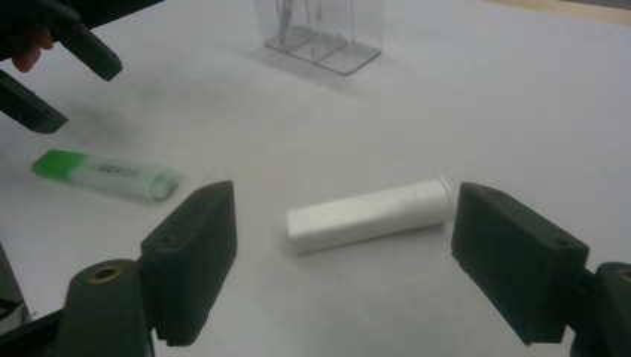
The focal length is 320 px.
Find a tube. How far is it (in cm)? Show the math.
Location: (369, 216)
Edge pixels: (365, 193), (375, 237)
Size in the image = √((375 - 365)² + (237 - 193)²) = 45 px
Physical size ≈ 2.4 cm
Depth = focal length × physical size / size in the image = 320 × 2.4 / 45 = 17.1 cm
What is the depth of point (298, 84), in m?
0.304
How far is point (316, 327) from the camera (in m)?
0.156
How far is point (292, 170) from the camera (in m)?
0.229
